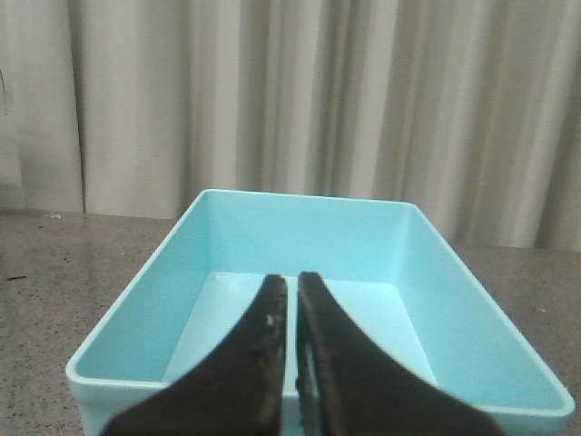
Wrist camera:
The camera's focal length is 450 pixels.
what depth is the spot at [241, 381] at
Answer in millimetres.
63
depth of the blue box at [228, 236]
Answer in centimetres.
50.8
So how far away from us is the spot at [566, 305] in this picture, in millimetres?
534
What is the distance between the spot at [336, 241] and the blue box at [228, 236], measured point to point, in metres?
0.123
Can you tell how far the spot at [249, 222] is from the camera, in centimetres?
50.3
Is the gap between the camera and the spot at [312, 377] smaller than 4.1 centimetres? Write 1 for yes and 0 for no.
0
